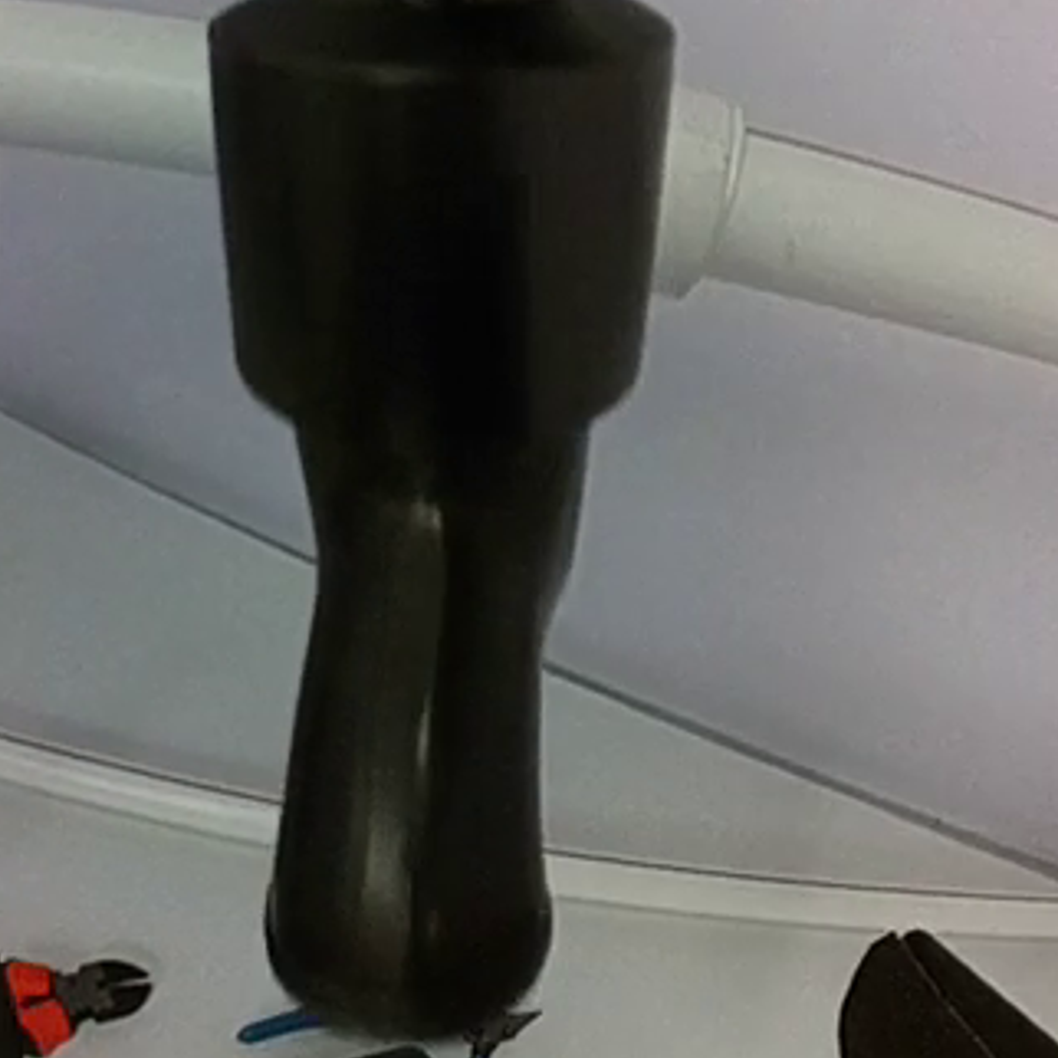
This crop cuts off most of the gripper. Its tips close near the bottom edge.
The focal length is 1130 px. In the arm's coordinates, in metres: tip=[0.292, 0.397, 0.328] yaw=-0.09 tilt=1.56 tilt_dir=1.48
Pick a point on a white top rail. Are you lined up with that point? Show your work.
White top rail: at (37, 70)
Spot straight below the gripper: (432, 1015)
Offset right in the picture: about -0.073 m
Offset up in the picture: about 0.117 m
Picture right, in the arm's axes = (cos(yaw), sin(yaw)) = (cos(-0.09), sin(-0.09)) = (0.996, -0.090)
Picture up, in the arm's axes = (-sin(yaw), cos(yaw)) = (0.090, 0.996)
Move = offset right * picture right + offset up * picture up = -0.073 * (0.996, -0.090) + 0.117 * (0.090, 0.996) = (-0.062, 0.123) m
Target = tip + move = (0.292, 0.397) + (-0.062, 0.123) = (0.230, 0.520) m
Length of the move = sqrt((-0.062)^2 + 0.123^2) = 0.138 m
Lined up (within 0.02 m)? 0.138 >= 0.02, so no
